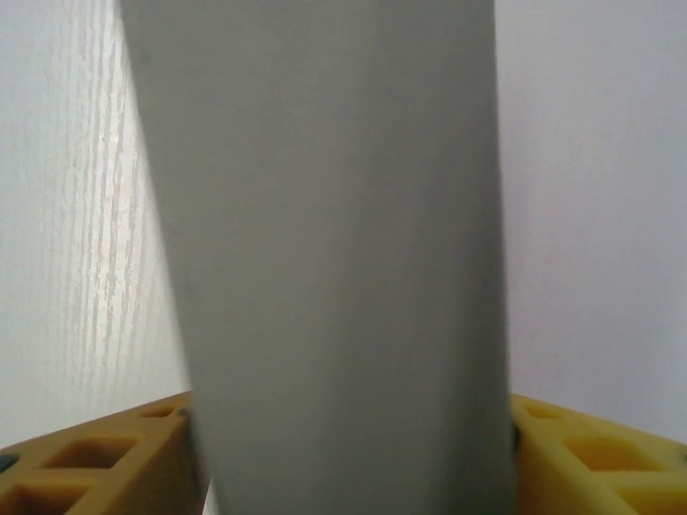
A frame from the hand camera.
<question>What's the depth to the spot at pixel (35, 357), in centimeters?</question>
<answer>Close to 15.5 centimeters.</answer>
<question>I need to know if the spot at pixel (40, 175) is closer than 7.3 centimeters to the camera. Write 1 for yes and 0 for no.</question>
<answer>0</answer>
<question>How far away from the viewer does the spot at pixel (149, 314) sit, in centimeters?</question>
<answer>I'd estimate 15.5 centimeters.</answer>
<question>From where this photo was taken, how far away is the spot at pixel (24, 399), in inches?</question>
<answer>Roughly 6.2 inches from the viewpoint.</answer>
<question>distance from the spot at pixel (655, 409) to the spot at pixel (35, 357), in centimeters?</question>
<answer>approx 25.3 centimeters</answer>
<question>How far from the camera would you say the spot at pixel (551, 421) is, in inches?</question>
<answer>About 3.0 inches from the camera.</answer>
